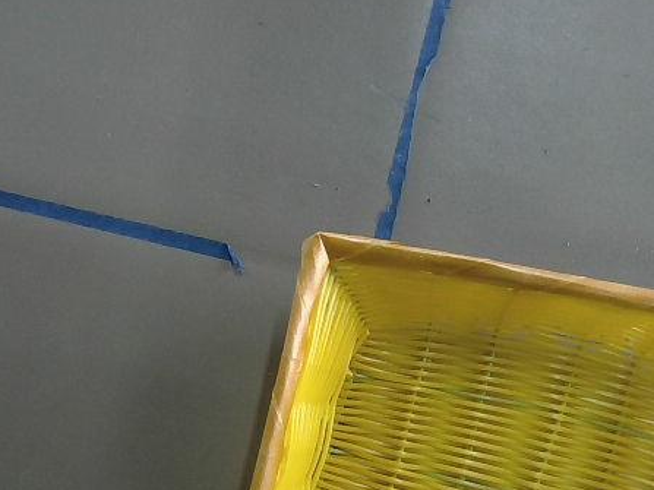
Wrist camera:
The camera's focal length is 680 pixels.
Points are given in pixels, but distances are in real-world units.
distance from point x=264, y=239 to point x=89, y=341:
123 millimetres
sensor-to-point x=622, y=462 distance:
367 millimetres
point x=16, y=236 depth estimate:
414 millimetres
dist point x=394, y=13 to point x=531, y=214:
149 millimetres
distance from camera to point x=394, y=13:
427 millimetres
